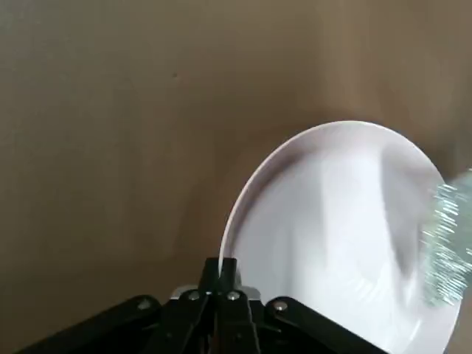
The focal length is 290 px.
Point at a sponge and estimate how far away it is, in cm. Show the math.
Location: (449, 247)
Edges: (447, 183), (447, 302)
Size in the image = 302 - 183 = 119 px
True size: about 8.1 cm
Distance from the camera = focal length * true size / size in the image = 290 * 8.1 / 119 = 19.7 cm
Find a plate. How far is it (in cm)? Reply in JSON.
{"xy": [338, 237], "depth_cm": 18.5}
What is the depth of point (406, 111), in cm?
22.7
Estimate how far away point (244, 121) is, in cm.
17.7
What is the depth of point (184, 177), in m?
0.163
